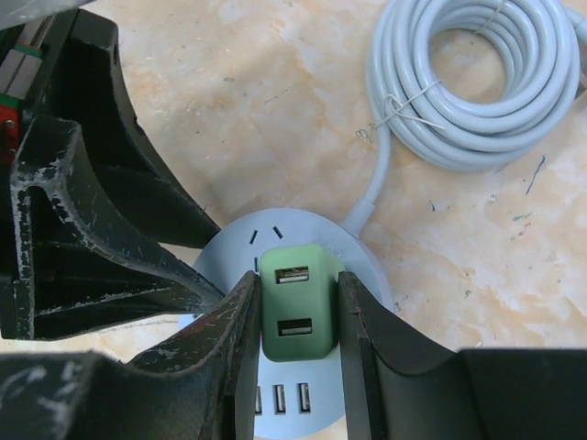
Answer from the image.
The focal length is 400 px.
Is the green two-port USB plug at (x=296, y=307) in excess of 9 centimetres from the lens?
yes
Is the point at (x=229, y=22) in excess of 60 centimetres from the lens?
no
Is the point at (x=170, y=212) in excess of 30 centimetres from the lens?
no
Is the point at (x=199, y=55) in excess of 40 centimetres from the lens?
no
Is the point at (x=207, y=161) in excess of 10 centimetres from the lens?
yes
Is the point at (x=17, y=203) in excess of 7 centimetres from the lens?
yes
